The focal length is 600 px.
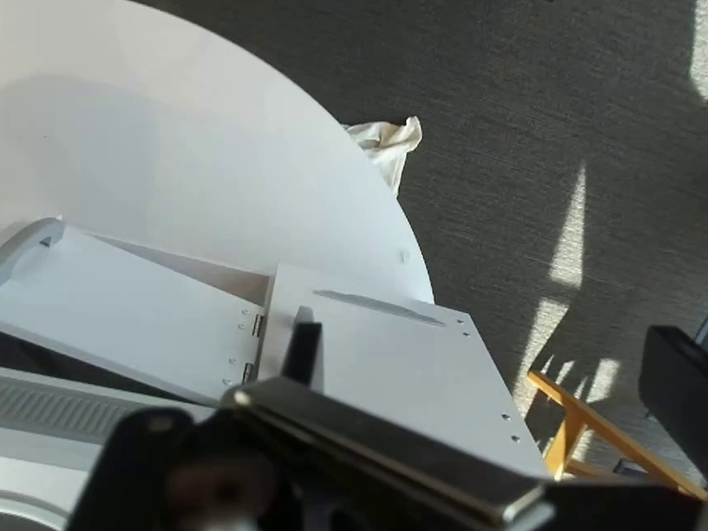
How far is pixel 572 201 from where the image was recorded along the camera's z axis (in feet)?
4.825

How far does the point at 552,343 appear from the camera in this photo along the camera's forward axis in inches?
63.73

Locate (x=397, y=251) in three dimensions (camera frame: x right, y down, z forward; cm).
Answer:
(5.7, -1.9, 78.6)

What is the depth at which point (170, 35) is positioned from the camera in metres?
0.681

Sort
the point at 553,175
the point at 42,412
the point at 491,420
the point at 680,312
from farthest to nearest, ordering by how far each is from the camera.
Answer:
the point at 680,312
the point at 553,175
the point at 491,420
the point at 42,412

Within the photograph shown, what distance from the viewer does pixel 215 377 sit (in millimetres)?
467

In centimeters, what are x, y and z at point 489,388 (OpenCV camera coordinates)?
(13.4, 12.2, 59.1)

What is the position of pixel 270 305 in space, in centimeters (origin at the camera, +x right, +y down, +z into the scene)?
(-8.3, 4.0, 60.4)

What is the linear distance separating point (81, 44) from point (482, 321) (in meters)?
1.184

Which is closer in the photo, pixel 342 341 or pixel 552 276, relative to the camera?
pixel 342 341

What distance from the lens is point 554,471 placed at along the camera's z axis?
60.71 inches

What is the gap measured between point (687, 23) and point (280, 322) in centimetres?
126.7

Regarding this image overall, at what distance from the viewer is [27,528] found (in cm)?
41.0

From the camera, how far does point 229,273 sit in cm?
71.6

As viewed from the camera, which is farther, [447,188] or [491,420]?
[447,188]

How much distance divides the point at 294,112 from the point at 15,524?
19.59 inches

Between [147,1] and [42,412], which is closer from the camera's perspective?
[42,412]

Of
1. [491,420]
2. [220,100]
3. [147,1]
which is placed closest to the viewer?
[491,420]

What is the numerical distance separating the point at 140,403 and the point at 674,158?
4.664 feet

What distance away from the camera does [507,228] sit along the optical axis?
1494 mm

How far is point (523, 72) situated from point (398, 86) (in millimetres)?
289

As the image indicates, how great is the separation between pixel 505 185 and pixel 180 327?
1110 mm

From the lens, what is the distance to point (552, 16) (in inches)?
51.95
